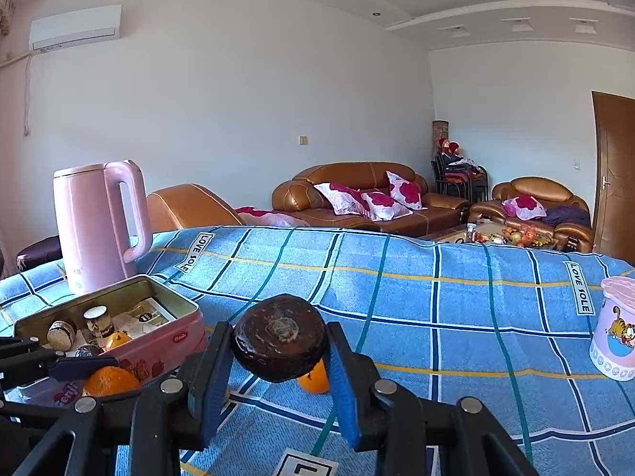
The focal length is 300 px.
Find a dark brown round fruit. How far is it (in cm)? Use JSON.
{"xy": [281, 339], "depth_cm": 10.4}
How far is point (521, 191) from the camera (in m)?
2.529
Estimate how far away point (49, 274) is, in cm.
45.4
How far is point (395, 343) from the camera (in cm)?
27.0
